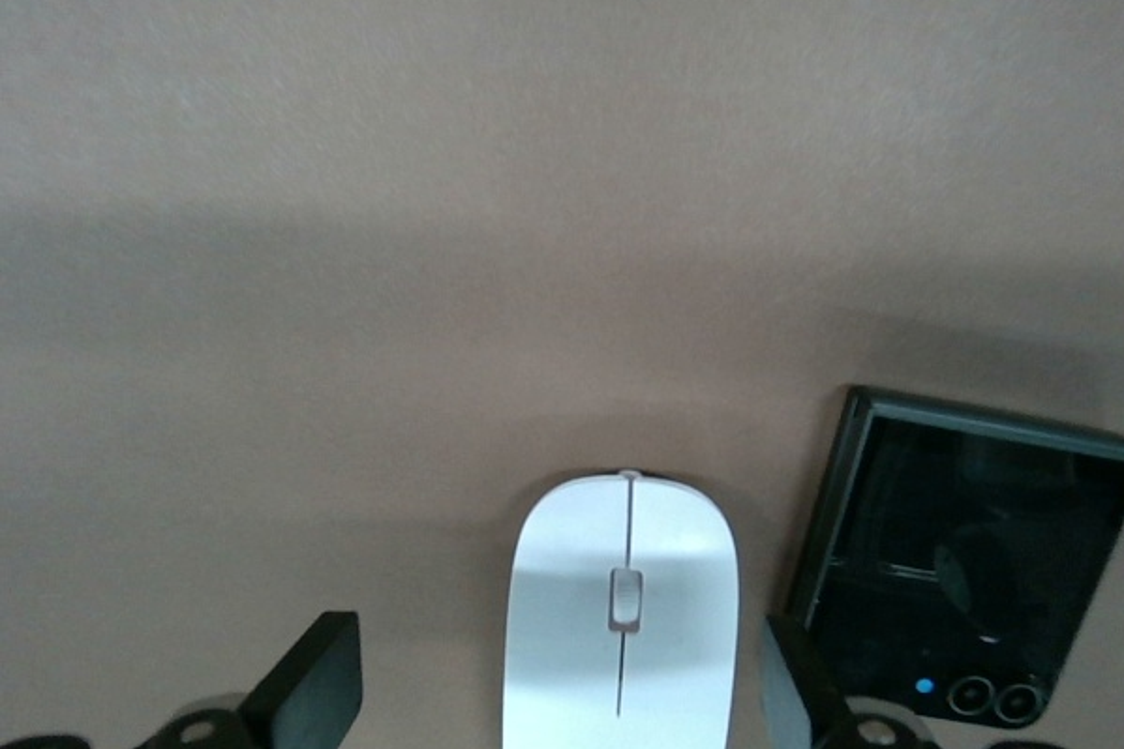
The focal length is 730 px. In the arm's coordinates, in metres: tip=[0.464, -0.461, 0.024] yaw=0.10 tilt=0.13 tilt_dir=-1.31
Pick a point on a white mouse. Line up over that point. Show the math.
White mouse: at (622, 667)
Going straight down, the gripper lands at: (562, 635)
Offset right in the image: about 0.013 m
Offset up in the image: about -0.008 m
Image right, in the arm's axes = (cos(yaw), sin(yaw)) = (cos(0.10), sin(0.10)) = (0.995, 0.100)
Image up, in the arm's axes = (-sin(yaw), cos(yaw)) = (-0.100, 0.995)
Move = offset right * image right + offset up * image up = 0.013 * (0.995, 0.100) + (-0.008) * (-0.100, 0.995) = (0.014, -0.007) m
New position = tip + move = (0.464, -0.461) + (0.014, -0.007) = (0.478, -0.468) m
Length of the move = sqrt(0.014^2 + (-0.007)^2) = 0.016 m
Lined up before moving (within 0.02 m)? 0.016 < 0.02, so yes
